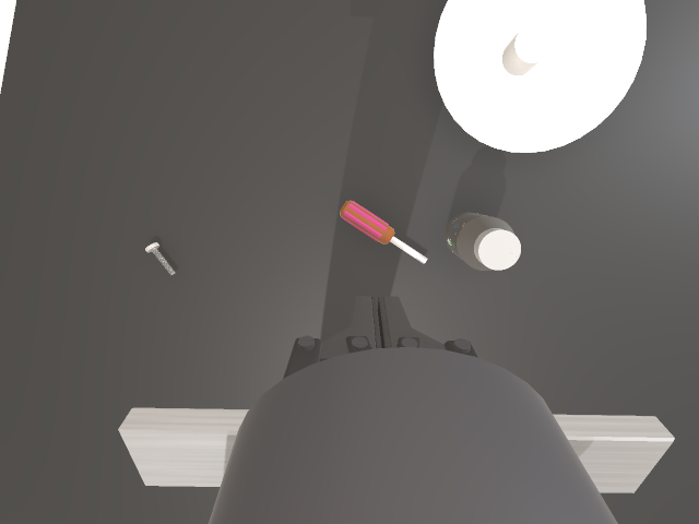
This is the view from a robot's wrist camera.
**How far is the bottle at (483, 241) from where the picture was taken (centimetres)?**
Maybe 25 centimetres.

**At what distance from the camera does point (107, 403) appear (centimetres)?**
Roughly 43 centimetres from the viewpoint.

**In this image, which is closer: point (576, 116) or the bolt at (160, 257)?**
Point (576, 116).

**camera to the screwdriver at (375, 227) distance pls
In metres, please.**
It's about 0.33 metres away.

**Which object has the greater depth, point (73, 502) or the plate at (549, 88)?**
Farther: point (73, 502)

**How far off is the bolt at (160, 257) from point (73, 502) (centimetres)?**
Looks like 39 centimetres.

